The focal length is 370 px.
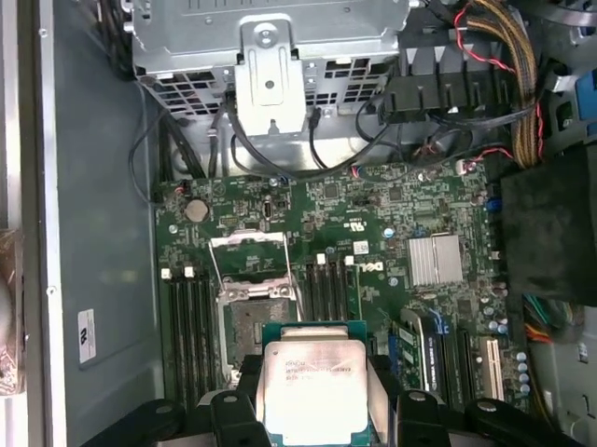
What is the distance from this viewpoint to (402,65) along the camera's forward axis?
26.6 cm

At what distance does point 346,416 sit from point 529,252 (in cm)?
20.7

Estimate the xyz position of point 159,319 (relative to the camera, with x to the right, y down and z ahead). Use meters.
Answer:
(-0.123, 0.083, 0.331)

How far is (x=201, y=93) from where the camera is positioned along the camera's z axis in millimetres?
306

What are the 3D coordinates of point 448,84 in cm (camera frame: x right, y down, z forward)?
(11.0, -10.4, 26.6)

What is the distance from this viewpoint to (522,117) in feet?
0.856

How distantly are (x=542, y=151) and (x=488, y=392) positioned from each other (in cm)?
20.4

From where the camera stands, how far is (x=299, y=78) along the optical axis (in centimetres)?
26.1

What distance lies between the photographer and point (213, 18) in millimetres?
266

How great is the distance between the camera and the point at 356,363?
14.5cm

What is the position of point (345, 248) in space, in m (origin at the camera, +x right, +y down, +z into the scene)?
(0.044, 0.018, 0.334)

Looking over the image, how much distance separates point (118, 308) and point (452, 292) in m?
0.275

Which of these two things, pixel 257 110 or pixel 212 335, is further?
pixel 212 335

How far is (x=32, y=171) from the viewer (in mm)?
190

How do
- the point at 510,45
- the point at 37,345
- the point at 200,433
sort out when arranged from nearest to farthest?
1. the point at 200,433
2. the point at 37,345
3. the point at 510,45

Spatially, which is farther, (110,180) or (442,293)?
(442,293)

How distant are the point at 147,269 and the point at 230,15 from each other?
0.701 feet

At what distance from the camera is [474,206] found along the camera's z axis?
335 mm

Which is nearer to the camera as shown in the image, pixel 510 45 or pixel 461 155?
pixel 510 45

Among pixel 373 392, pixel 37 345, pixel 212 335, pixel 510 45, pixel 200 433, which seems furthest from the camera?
pixel 212 335

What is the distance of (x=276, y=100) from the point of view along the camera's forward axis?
260mm

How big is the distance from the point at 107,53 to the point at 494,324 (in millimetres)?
382

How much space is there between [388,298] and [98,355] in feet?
0.755
